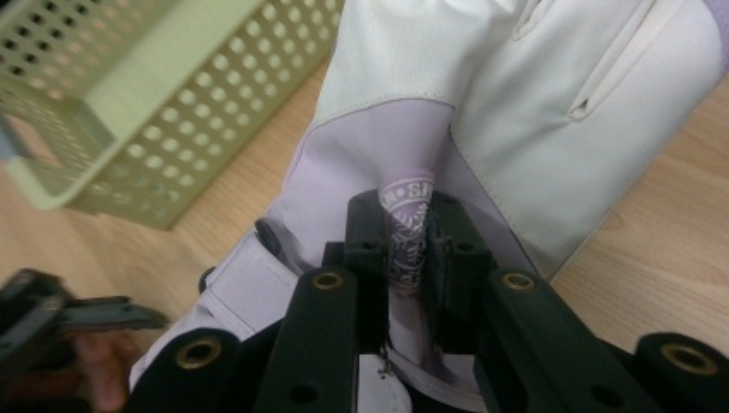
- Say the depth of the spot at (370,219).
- about 0.091m
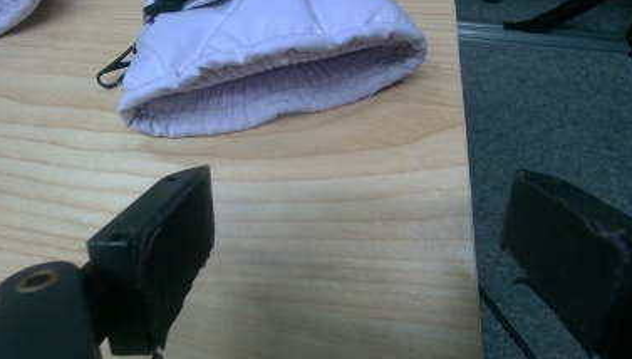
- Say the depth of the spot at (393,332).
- about 0.102m
